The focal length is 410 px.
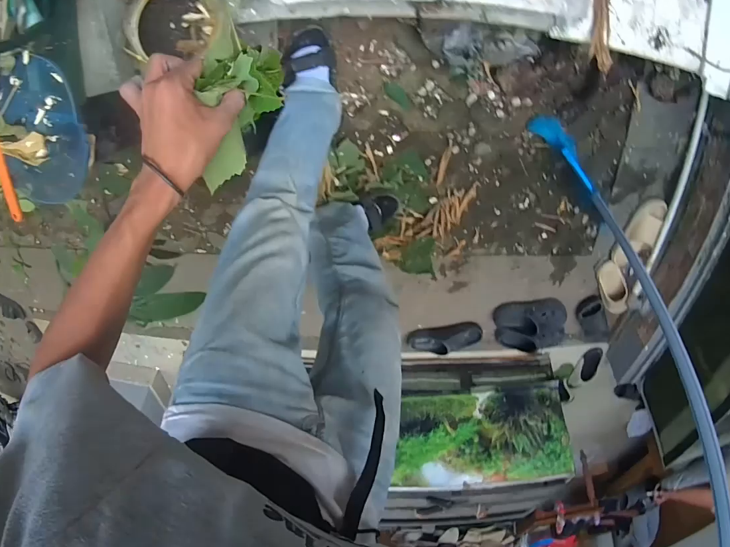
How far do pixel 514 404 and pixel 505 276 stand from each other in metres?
0.485

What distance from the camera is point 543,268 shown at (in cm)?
131.9

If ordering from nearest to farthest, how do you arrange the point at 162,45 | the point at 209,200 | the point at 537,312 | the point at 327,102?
the point at 162,45 < the point at 327,102 < the point at 209,200 < the point at 537,312

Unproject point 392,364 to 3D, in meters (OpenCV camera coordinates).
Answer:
(0.048, 0.153, 0.676)

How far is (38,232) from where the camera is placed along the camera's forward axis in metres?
1.250

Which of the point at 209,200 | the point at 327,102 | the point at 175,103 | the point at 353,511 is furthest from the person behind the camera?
the point at 209,200

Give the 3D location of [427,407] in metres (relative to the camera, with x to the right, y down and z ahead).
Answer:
(0.231, 0.476, 1.392)

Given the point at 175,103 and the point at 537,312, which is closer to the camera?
the point at 175,103

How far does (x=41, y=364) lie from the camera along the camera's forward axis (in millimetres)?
273

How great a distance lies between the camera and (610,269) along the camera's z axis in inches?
51.02

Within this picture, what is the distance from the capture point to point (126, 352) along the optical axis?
5.475 feet

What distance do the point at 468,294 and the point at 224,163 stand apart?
3.733 ft

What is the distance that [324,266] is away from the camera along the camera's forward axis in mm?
907

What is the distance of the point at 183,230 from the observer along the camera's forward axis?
1242mm

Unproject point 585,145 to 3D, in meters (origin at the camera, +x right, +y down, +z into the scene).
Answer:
(0.653, -0.347, 1.019)

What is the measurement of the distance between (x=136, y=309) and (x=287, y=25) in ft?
2.246

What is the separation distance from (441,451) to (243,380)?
3.328 feet

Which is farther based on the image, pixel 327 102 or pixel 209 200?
pixel 209 200

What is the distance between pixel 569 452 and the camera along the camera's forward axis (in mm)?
1226

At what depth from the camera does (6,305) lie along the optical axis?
1.493 metres

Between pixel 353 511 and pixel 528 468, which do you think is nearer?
pixel 353 511

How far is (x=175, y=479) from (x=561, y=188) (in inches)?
48.42

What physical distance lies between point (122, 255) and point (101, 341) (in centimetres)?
8.0
